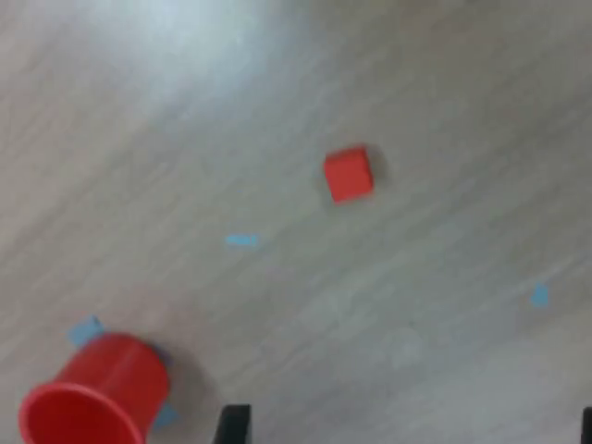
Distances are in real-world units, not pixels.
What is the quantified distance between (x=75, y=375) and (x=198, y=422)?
123mm

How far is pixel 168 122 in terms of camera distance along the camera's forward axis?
0.379 m

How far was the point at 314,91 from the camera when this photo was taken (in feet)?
1.167

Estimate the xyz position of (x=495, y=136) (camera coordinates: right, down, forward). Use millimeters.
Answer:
(123, -54, 350)

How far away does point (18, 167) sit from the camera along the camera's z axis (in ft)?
1.345

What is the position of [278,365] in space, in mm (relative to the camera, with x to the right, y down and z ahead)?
(-13, 112, 445)

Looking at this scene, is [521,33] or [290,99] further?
[290,99]

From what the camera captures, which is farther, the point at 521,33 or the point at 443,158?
the point at 443,158

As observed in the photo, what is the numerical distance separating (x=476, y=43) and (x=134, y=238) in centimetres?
26.7

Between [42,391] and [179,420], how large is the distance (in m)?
0.128

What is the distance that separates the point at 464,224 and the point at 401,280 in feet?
0.195

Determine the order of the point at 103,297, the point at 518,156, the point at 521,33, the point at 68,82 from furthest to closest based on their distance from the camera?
the point at 103,297, the point at 68,82, the point at 518,156, the point at 521,33

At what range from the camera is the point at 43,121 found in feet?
1.288

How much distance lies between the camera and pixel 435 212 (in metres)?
0.376

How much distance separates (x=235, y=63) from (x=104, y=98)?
93 mm

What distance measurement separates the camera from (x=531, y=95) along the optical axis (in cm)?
33.8

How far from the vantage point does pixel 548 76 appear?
1.091 feet

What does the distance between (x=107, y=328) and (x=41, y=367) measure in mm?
80

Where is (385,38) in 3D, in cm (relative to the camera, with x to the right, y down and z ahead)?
(5.3, -11.0, 33.7)

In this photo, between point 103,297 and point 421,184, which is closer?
point 421,184

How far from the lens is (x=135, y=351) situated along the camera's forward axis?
0.445 meters

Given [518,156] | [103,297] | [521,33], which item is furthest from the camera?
[103,297]

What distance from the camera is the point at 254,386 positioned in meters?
0.457
